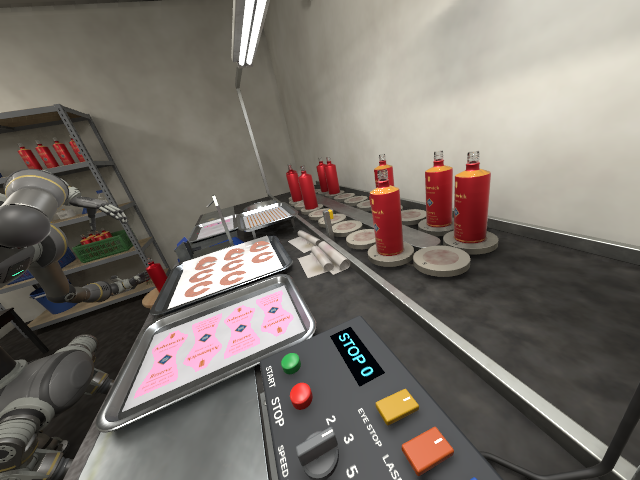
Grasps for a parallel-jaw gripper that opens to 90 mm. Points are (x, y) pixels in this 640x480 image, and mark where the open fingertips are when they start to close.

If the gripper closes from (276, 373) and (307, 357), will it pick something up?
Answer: Yes

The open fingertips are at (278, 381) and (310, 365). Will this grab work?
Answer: No

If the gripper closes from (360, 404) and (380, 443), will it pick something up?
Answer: No

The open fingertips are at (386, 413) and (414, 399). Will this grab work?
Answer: No

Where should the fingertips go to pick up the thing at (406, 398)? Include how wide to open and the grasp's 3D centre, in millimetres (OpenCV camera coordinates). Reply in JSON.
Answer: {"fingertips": [[385, 390], [411, 428]], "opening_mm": 46, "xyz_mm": [90, 195, 270]}

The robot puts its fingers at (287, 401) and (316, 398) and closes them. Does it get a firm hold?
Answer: Yes

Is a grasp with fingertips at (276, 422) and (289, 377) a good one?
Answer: No

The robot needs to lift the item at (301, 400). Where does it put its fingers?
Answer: [[283, 408], [319, 388]]

